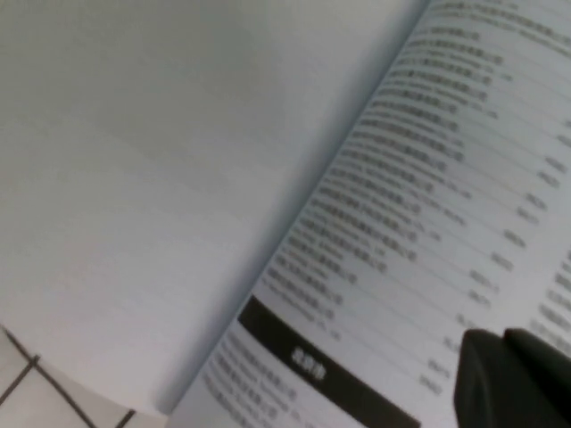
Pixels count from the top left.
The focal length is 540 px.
From the look of it, pixel (350,90) is 232 mm from the camera.
The camera is separated from pixel (198,261) by 228 mm.
Along the camera's viewing axis, pixel (198,204) is 230 mm out.
Pixel (493,339) and pixel (162,199) differ in depth, and the closer of them is pixel (493,339).
